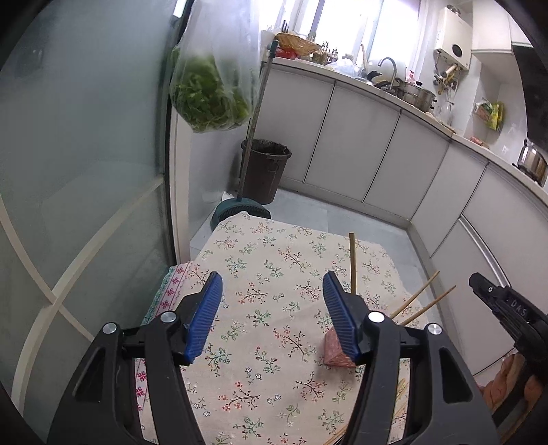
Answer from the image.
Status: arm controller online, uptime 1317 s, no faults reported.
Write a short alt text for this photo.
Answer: Robot gripper over a table in a kitchen
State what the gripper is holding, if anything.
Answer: The gripper doesn't appear to be holding anything.
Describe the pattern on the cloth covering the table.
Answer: small flowers on a pale background
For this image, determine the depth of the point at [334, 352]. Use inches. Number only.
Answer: 11.1
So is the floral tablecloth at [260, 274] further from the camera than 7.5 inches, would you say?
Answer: yes
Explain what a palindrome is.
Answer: A palindrome is a word or phrase that reads the same forwards and backwards.
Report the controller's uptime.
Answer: 1317 s
